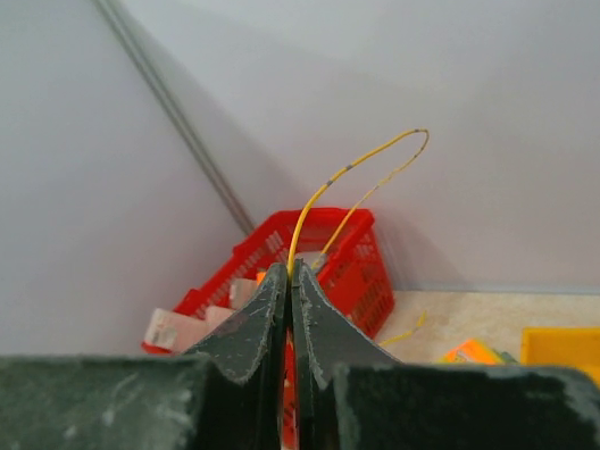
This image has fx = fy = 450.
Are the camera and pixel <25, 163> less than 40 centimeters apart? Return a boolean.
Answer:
False
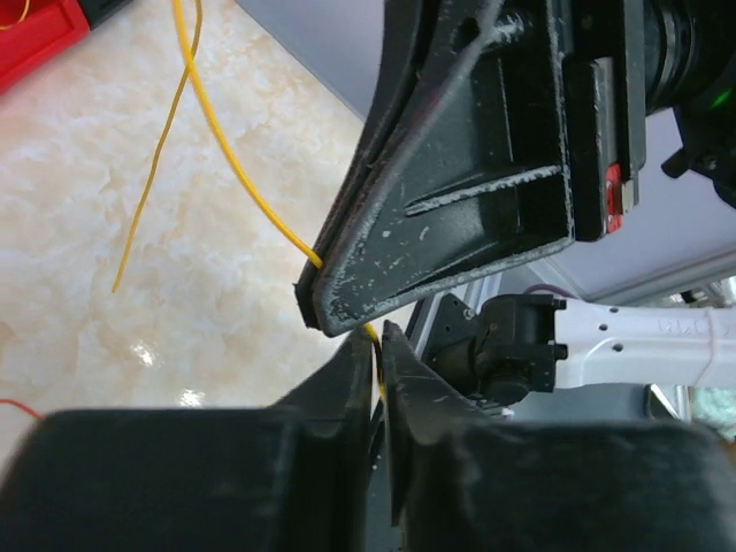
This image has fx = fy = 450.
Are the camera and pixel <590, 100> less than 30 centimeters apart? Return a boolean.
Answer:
True
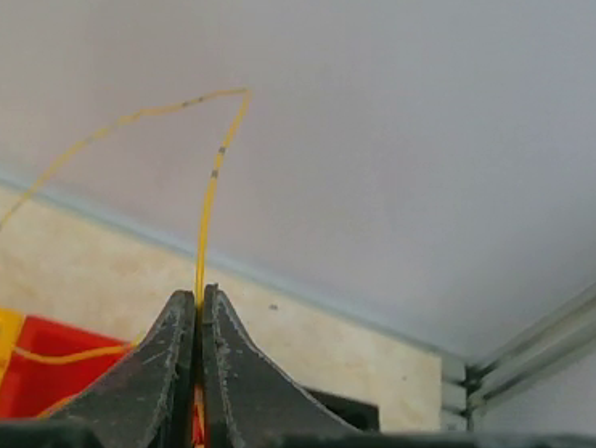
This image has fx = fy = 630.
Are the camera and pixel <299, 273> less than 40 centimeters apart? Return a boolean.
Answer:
False
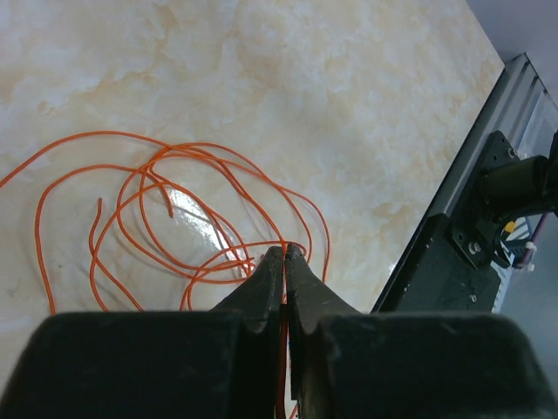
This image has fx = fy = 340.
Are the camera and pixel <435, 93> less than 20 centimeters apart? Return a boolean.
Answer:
False
